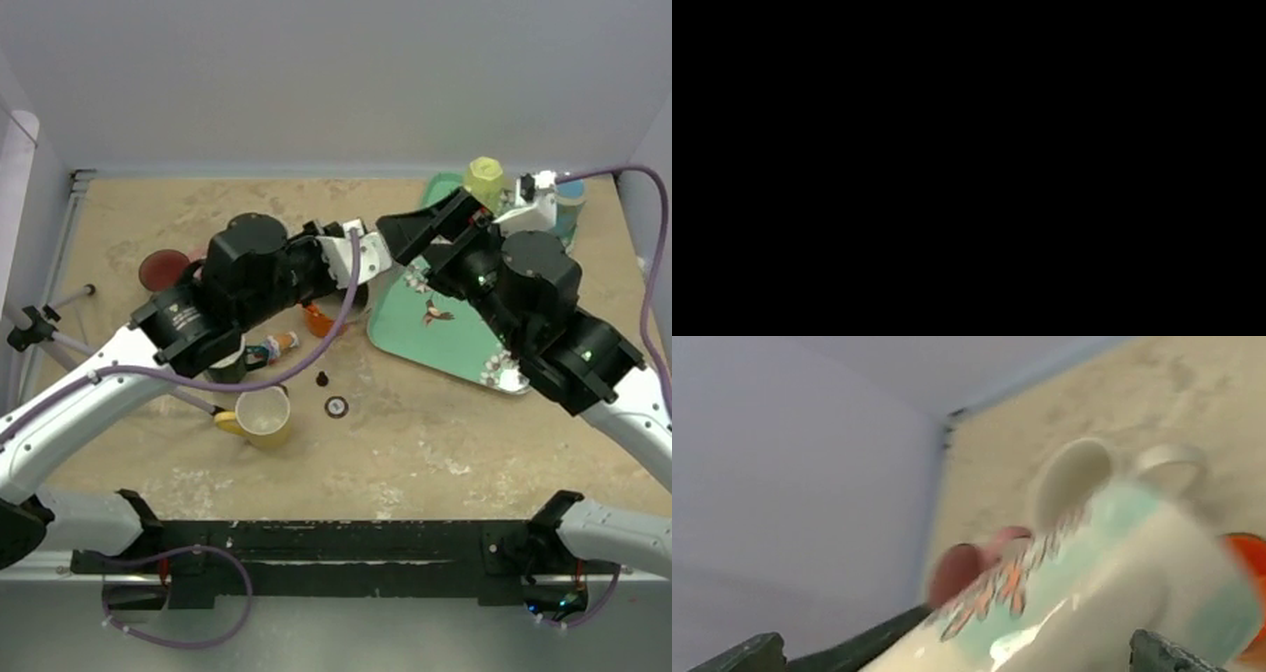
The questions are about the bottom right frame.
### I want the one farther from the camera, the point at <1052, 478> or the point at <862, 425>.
The point at <862, 425>.

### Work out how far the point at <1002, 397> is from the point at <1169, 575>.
About 73.7 cm.

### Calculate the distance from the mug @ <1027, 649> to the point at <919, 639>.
About 4.2 cm.

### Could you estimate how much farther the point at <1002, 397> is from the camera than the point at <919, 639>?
About 68.9 cm.

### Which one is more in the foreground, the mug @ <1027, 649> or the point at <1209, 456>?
The mug @ <1027, 649>.

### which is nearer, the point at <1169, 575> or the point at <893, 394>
The point at <1169, 575>.

